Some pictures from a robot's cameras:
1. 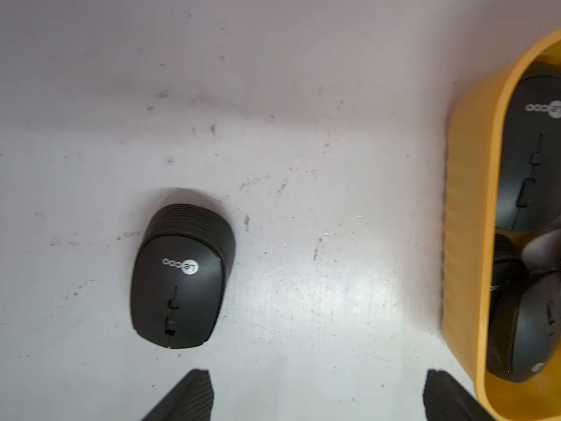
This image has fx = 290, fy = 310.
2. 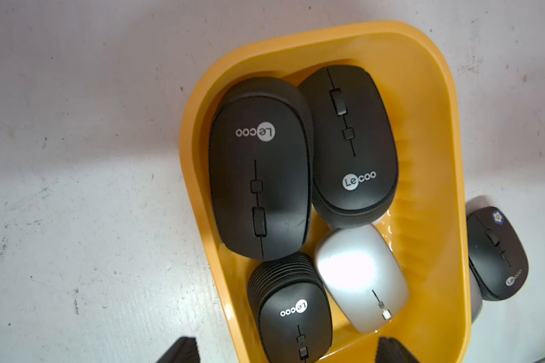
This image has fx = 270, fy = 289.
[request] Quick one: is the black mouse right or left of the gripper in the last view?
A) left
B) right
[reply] B
